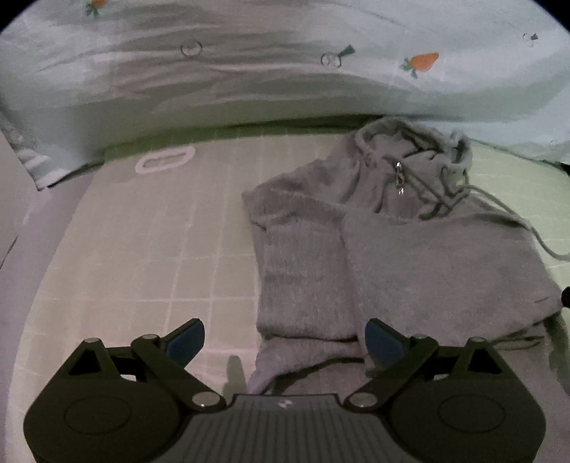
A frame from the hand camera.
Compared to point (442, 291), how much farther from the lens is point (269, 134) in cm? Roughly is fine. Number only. 19
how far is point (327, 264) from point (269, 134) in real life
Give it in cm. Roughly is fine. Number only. 27
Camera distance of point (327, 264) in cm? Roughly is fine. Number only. 21
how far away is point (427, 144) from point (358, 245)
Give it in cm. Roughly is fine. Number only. 24
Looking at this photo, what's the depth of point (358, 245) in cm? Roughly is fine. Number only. 22
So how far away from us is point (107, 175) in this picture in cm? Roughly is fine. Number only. 35
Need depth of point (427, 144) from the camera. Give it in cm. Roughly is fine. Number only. 33
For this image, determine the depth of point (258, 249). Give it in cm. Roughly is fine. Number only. 23
